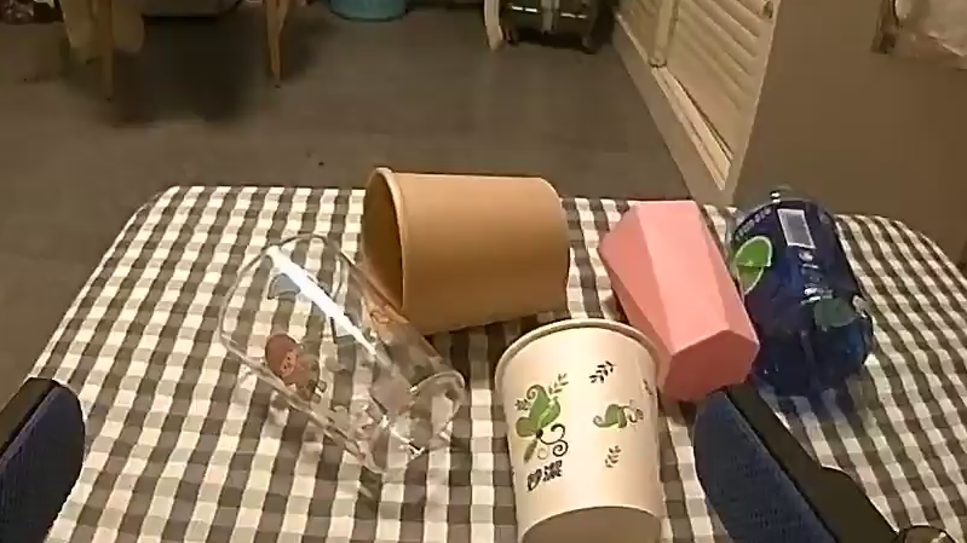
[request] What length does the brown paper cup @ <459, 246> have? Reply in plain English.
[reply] 11.1 centimeters, roughly.
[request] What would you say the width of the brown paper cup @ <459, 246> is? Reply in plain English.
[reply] Maybe 7.5 centimeters.
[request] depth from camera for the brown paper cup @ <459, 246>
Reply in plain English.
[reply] I'd say 34.4 centimeters.
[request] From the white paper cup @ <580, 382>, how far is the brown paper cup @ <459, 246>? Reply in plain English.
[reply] My estimate is 9.6 centimeters.
